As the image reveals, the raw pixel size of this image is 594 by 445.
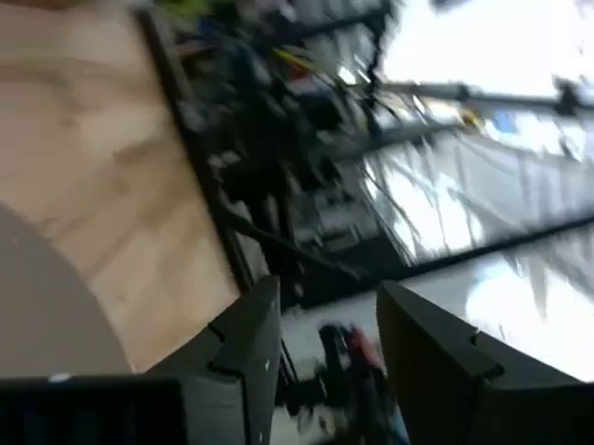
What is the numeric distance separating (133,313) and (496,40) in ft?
9.821

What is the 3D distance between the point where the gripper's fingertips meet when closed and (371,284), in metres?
0.678

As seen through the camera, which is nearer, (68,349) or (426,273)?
(68,349)

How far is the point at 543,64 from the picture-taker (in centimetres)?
247.6

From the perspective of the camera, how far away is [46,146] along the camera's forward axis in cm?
27.0

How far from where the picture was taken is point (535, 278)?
2400 millimetres

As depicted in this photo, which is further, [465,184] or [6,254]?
[465,184]

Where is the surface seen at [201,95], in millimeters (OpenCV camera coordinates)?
(-154, -204, 644)

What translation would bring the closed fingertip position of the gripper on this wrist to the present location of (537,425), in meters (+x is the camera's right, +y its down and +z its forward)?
(0.018, 0.004, -0.062)

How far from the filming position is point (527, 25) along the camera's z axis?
2531 millimetres

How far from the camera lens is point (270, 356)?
0.084 m

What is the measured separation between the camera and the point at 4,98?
0.245 metres

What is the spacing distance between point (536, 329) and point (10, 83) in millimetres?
2664

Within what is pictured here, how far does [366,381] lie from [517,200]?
2231 mm

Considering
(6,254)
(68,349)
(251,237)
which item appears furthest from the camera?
(251,237)

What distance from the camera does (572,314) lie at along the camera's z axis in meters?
2.233

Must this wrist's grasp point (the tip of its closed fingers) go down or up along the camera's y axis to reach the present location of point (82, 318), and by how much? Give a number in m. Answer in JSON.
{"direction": "down", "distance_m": 0.042}

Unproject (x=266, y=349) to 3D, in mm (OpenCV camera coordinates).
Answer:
(-6, 25, 80)

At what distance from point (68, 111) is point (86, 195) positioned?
0.067m

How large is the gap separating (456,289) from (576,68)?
152.6 centimetres

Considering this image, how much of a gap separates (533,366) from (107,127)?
1.209 ft

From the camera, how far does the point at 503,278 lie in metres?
2.518

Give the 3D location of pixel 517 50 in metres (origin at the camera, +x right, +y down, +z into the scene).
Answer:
(1.419, -1.109, 2.558)

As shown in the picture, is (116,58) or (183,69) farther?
(183,69)

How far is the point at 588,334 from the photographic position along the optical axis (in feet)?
7.080

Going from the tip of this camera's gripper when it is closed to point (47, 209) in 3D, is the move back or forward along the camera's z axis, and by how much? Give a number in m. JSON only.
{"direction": "forward", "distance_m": 0.146}

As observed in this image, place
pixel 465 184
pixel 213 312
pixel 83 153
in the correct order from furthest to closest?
pixel 465 184 → pixel 213 312 → pixel 83 153
